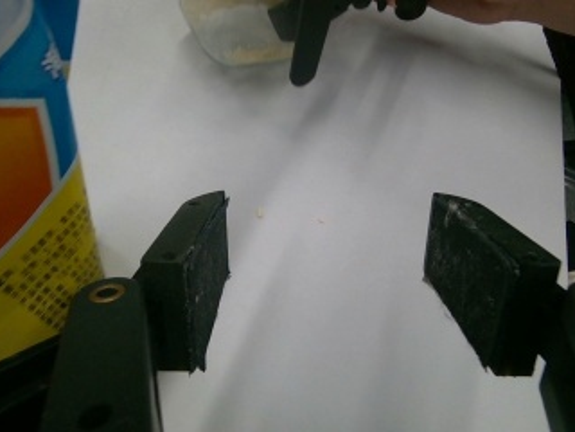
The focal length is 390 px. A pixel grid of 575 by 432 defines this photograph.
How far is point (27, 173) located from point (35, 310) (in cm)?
3.0

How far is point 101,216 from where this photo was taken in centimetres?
19.0

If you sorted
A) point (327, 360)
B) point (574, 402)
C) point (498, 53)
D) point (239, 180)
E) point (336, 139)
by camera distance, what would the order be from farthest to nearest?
point (498, 53) > point (336, 139) > point (239, 180) > point (327, 360) > point (574, 402)

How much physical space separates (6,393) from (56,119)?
0.175ft

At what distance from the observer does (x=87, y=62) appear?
0.233 meters

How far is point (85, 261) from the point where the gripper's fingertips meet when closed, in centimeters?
6.2

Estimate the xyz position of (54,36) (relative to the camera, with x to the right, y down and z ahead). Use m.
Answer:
(-0.048, -0.037, 0.080)

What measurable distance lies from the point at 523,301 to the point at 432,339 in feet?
0.445

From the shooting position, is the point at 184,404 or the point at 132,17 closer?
the point at 184,404

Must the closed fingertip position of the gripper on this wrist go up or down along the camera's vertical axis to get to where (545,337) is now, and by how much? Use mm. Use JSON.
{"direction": "down", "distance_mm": 21}

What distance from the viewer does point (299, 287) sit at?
0.195 meters

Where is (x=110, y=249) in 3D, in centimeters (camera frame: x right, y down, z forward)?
(-8.3, 1.6, 18.3)

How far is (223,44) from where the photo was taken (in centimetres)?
23.2

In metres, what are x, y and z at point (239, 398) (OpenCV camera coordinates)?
(-0.020, 0.077, 0.164)

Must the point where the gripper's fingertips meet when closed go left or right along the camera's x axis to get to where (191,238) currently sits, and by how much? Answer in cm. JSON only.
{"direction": "left", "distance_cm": 3.0}

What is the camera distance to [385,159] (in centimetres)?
24.9

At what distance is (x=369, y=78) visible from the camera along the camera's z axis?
0.931ft

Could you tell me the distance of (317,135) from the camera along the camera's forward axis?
246 millimetres

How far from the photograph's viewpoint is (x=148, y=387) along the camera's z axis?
5.1 centimetres

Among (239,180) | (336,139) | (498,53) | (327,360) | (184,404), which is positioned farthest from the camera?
(498,53)

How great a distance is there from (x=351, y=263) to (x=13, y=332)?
0.155 metres

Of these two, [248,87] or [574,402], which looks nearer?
[574,402]

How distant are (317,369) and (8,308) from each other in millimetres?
128

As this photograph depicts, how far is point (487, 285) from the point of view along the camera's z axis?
0.079m

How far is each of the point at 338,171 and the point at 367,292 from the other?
0.246 feet

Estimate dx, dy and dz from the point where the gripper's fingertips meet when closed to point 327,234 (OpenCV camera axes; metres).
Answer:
(0.012, 0.008, 0.101)

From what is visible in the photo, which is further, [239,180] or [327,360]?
[239,180]
